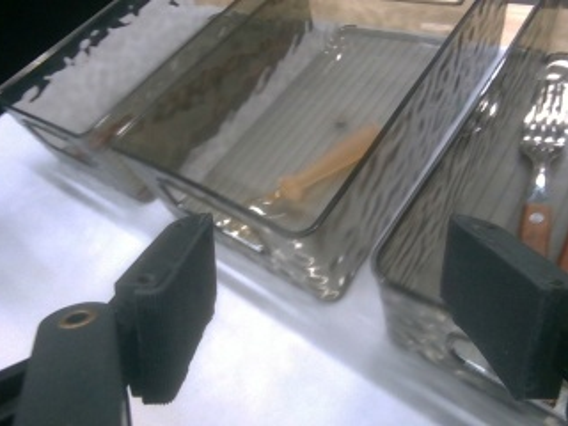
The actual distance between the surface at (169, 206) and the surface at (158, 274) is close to 21 cm.
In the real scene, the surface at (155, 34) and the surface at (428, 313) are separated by 42 cm, point to point.
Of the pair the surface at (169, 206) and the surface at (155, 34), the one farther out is the surface at (155, 34).
